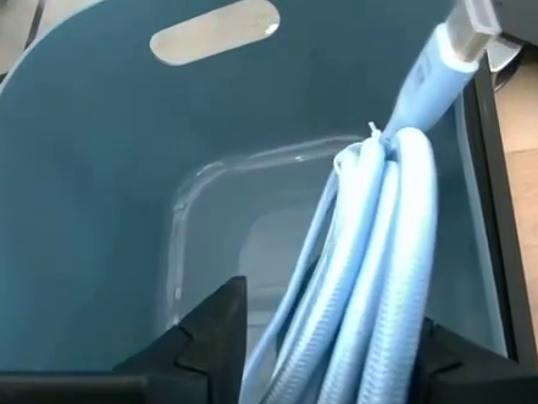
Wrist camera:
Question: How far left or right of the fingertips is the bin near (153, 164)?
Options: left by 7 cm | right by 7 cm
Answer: left by 7 cm

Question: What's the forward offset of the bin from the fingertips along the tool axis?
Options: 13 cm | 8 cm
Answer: 13 cm

